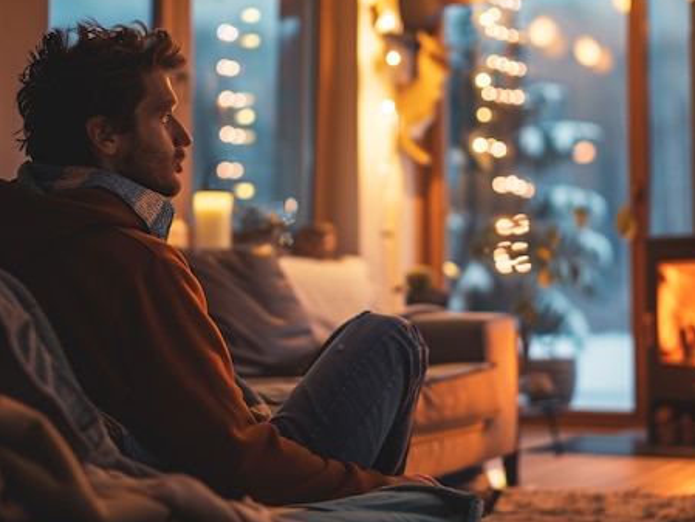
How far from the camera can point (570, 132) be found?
6.53m

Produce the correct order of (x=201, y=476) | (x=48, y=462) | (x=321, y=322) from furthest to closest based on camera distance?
(x=321, y=322)
(x=201, y=476)
(x=48, y=462)

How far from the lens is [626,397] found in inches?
248

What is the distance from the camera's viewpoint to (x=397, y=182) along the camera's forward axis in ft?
20.2

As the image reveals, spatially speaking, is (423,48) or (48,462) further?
(423,48)

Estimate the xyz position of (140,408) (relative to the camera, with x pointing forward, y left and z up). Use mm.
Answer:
(1427, 251, -178)

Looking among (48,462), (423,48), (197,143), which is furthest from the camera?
(423,48)

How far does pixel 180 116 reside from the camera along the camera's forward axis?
4711 mm

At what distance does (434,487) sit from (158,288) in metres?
0.43

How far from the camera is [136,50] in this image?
1.61 meters

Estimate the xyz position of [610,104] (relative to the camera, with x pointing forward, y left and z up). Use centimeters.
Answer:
(639, -144, 86)

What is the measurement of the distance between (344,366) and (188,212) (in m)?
3.28

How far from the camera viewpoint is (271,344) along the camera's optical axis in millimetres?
3412

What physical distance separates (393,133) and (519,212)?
3.23 ft

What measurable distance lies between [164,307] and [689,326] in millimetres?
4334

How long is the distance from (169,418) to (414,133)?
16.1 ft

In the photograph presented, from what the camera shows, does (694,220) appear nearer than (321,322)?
No

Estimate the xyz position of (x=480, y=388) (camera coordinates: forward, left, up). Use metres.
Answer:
(3.82, -0.43, -0.41)

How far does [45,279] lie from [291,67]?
168 inches

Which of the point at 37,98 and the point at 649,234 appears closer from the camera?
the point at 37,98

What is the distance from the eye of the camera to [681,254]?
5.33 m

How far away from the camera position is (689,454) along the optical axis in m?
4.89

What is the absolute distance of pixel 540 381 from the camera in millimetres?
5027
